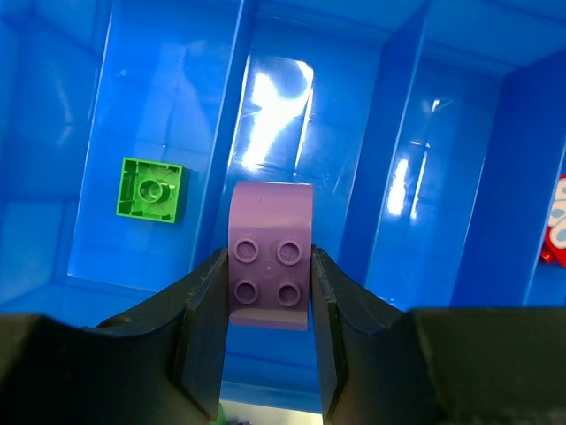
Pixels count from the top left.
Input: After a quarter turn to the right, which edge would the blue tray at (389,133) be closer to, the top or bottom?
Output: bottom
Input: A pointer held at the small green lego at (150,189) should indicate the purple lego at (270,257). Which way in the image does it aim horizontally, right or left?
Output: right
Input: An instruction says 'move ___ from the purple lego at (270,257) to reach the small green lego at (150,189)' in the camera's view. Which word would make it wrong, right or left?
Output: right
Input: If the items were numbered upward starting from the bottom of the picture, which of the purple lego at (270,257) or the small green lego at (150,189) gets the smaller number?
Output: the purple lego
